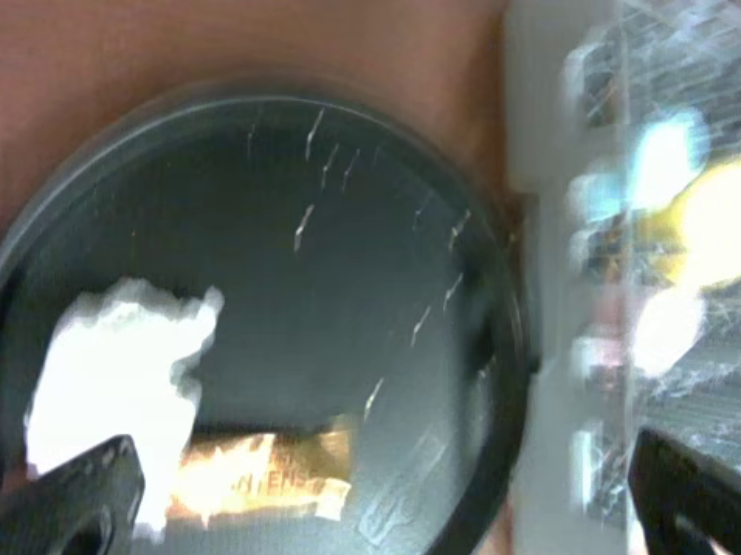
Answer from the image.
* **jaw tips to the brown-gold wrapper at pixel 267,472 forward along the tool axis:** 134 millimetres.
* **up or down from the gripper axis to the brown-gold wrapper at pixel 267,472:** Down.
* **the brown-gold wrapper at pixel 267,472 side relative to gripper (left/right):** Left.
